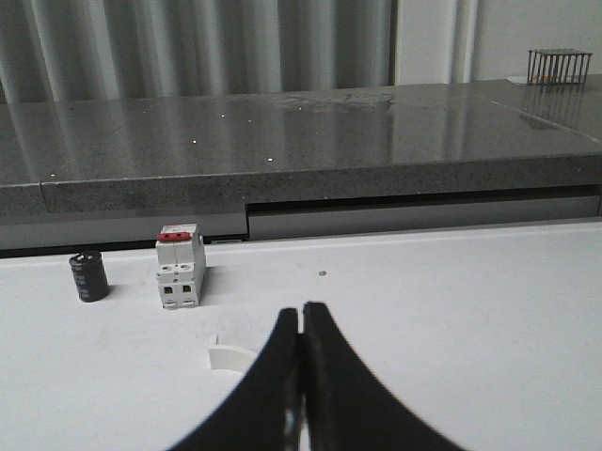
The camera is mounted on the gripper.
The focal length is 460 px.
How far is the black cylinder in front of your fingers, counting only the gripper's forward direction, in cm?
Along the tool axis, the black cylinder sits beyond the tool tip by 32.2 cm.
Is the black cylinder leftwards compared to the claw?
Yes.
